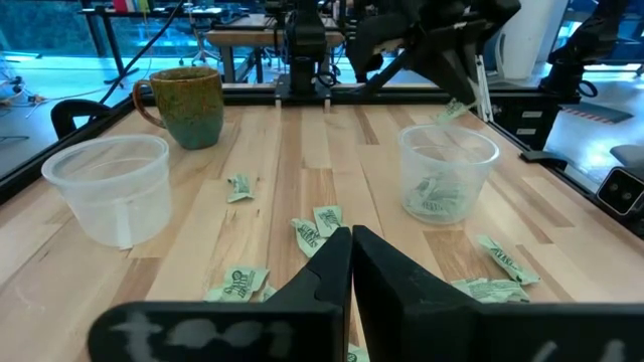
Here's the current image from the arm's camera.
As seen from the camera, a string stretched from the gripper to the light green packet located at (239, 181) would run in which direction, left or right?
A) left
B) right
Answer: A
From the viewpoint of someone looking back toward the camera, is the cup on their right or left?
A) left
B) right
Answer: B
If this photo were mirrored left to right, would the cup end up on the left half?
A) yes
B) no
Answer: B
